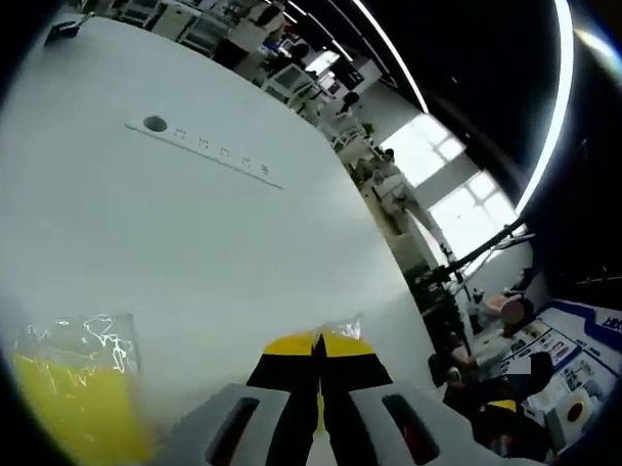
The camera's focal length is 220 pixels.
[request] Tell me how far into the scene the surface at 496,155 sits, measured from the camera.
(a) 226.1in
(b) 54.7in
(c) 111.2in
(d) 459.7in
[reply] c
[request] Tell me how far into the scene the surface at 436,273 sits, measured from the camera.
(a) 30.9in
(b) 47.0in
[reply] a
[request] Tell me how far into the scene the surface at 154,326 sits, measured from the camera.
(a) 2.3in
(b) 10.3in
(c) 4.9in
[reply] c
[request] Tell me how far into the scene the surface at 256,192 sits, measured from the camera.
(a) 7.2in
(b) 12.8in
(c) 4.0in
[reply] b
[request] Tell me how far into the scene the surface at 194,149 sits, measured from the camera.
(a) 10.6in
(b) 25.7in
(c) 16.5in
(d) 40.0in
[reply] a
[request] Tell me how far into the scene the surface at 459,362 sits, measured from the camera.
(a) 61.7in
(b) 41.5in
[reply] b
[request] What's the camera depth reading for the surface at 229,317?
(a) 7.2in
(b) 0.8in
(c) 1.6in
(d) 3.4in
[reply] a
